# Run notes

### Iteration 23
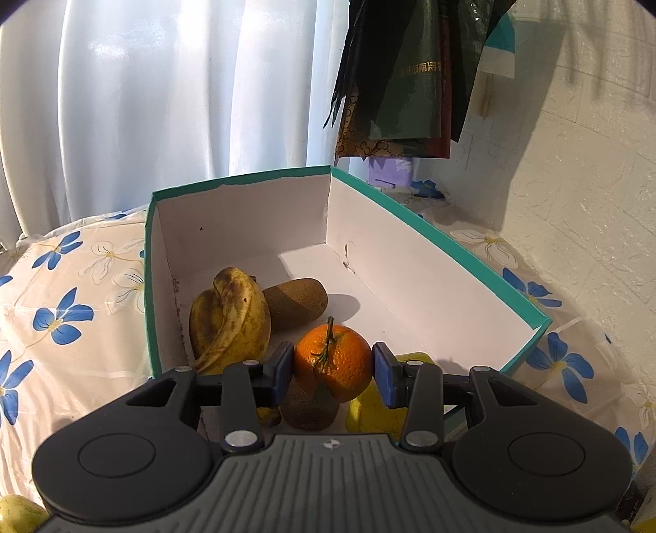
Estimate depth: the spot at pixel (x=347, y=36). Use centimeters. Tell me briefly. Roughly 26.2 cm.
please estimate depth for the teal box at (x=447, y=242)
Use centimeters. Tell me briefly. The teal box at (x=447, y=242) sits about 22.2 cm away.
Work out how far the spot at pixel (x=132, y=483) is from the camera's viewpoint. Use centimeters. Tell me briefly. 3.6 cm or so.

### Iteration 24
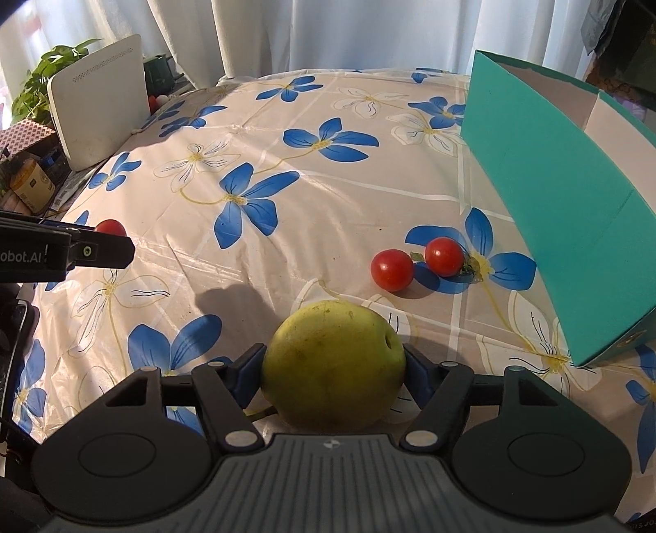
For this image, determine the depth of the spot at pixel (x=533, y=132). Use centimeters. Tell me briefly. Roughly 17.6 cm from the viewpoint.
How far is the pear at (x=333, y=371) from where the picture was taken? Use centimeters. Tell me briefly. About 10.3 cm from the camera.
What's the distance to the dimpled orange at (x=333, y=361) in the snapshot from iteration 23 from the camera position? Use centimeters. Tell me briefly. It's 11.6 cm away.
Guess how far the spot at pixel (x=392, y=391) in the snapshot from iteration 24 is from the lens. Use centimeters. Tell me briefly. 10.9 cm or so.
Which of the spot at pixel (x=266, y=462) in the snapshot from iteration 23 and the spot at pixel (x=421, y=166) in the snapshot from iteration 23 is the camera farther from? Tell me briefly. The spot at pixel (x=421, y=166) in the snapshot from iteration 23.
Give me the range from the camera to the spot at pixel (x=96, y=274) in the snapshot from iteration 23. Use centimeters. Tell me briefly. Looks like 32.2 cm.
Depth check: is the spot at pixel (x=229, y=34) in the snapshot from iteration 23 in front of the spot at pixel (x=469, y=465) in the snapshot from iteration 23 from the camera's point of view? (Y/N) N
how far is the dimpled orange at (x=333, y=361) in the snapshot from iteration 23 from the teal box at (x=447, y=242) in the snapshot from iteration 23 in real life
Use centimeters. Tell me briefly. Around 14.9 cm.
